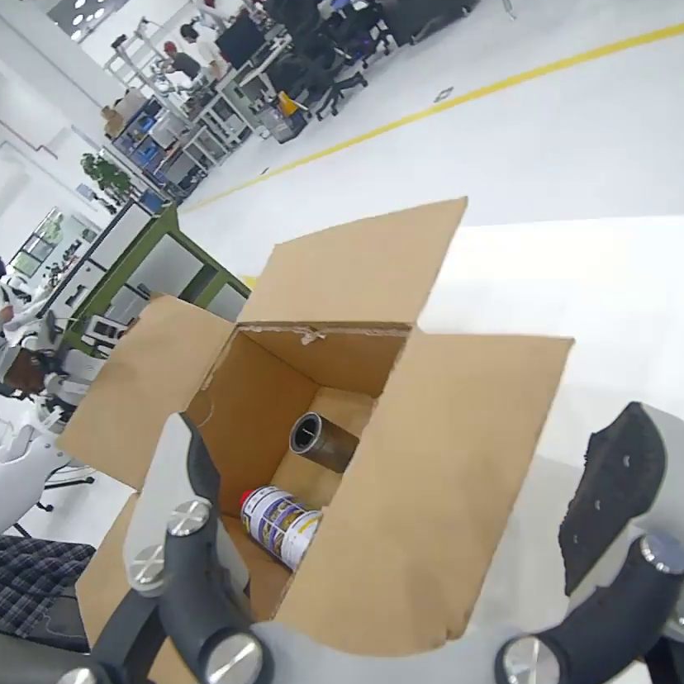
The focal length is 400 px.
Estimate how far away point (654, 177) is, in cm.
124.3
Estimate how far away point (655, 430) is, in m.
0.081
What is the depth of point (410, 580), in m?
0.192
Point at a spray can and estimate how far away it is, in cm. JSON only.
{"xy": [281, 527], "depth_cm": 41.0}
